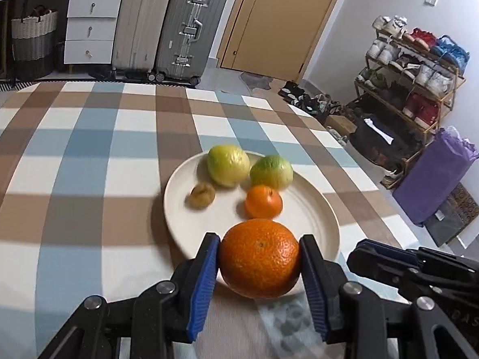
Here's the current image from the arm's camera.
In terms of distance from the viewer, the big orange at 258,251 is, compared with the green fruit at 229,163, closer.
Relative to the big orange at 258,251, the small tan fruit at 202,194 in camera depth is farther.
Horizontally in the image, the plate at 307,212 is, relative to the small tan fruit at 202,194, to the right.
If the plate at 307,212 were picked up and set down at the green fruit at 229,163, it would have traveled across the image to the left.
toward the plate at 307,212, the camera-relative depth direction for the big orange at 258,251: farther
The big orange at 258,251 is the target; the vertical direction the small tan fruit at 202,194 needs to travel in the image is down.
